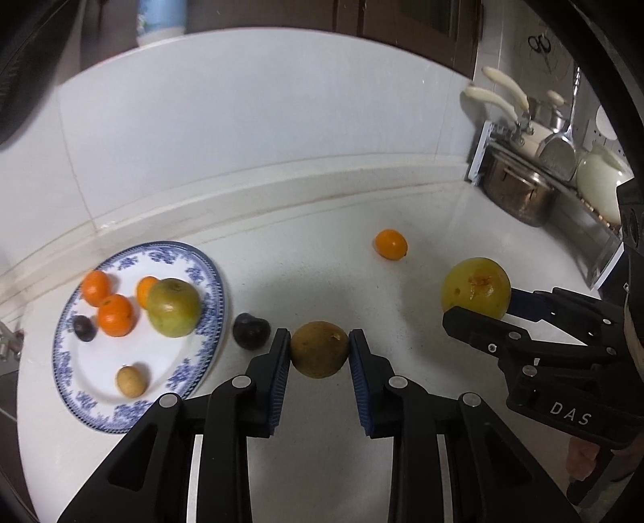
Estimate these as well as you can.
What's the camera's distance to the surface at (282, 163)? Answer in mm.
about 307 millimetres
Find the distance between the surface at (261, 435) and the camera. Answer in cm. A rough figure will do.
about 6 centimetres
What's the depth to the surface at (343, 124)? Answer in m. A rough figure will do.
about 0.30 metres
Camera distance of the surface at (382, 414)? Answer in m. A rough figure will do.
about 0.07 metres
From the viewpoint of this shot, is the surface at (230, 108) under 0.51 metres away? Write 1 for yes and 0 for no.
1
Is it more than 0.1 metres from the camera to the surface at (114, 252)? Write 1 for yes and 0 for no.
1
